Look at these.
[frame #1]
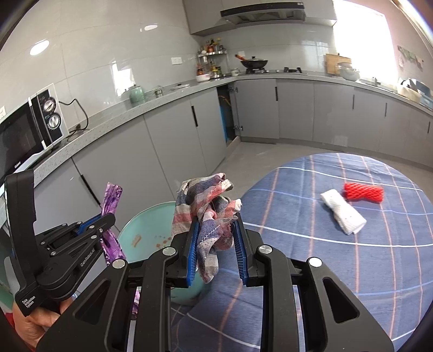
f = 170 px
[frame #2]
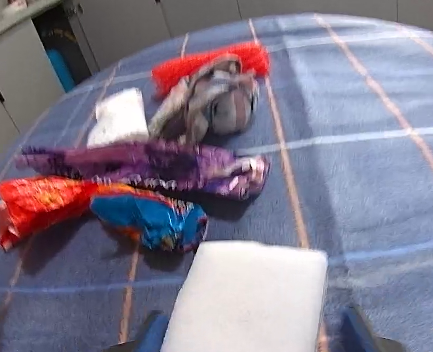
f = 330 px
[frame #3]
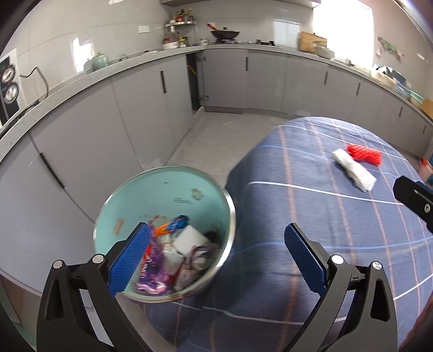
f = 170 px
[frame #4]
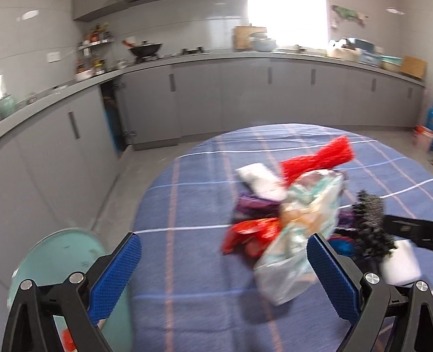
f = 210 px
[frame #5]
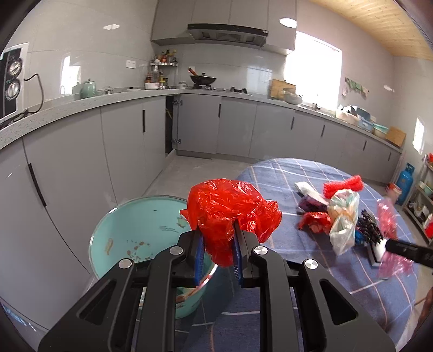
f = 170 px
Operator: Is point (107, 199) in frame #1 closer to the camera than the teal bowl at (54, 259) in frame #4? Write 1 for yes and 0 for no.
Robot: 1
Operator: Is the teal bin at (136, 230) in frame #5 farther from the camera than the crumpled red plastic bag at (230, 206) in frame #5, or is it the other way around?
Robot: the teal bin
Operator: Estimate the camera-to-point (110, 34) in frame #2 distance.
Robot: 162.5 centimeters
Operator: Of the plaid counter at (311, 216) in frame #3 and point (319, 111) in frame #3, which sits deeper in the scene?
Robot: point (319, 111) in frame #3
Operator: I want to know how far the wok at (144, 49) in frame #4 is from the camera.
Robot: 149.2 centimeters
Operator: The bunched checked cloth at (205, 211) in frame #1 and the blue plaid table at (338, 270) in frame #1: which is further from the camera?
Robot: the blue plaid table
